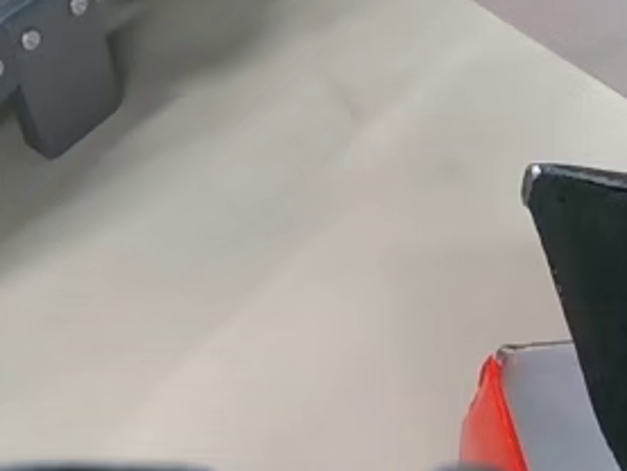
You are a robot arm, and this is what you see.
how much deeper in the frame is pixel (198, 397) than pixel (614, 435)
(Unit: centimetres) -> 17.8 cm
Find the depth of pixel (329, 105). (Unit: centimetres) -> 35.3 cm
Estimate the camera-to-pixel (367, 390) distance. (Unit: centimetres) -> 27.4 cm
